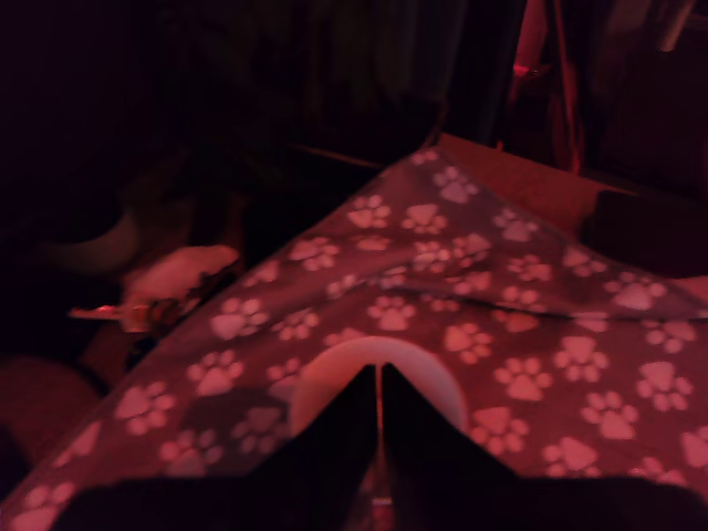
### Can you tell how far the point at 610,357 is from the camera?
33.3 centimeters

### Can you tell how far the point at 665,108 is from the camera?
150.5 centimeters

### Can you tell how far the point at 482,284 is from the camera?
35.1 centimeters

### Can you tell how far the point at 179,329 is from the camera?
30.7 centimeters

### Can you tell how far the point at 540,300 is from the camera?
34.1 centimeters

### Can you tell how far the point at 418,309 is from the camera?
36.4 centimeters

